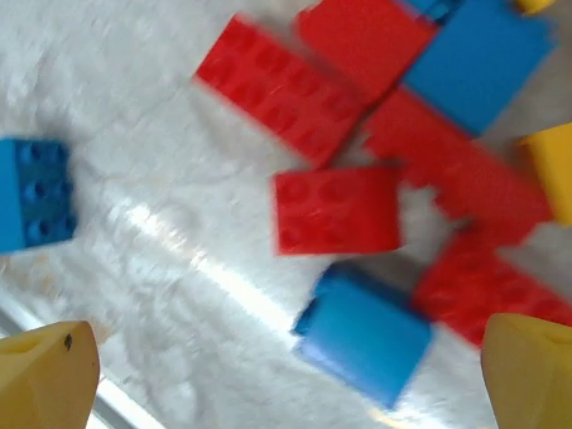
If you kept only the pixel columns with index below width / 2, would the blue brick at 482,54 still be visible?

no

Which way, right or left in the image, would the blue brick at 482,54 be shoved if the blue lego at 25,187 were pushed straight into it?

right

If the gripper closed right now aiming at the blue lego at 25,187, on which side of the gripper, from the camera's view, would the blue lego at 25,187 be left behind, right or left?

left

